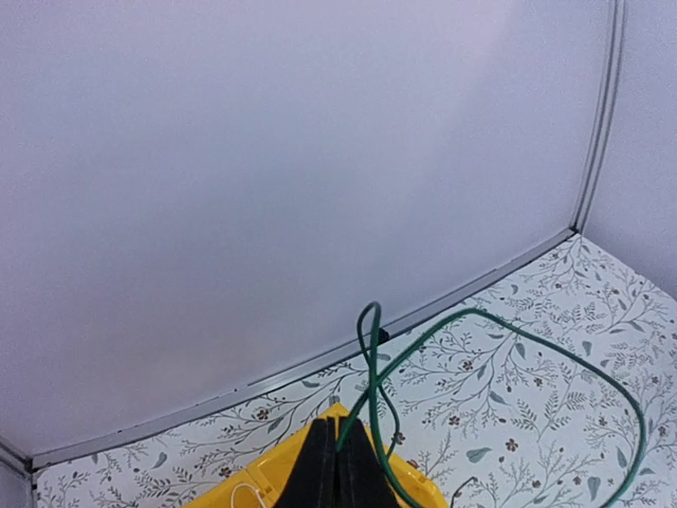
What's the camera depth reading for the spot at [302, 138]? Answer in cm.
33.7 cm
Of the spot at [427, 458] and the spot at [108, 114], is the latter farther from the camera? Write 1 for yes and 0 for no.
0
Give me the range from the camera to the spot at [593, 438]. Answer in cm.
33.7 cm
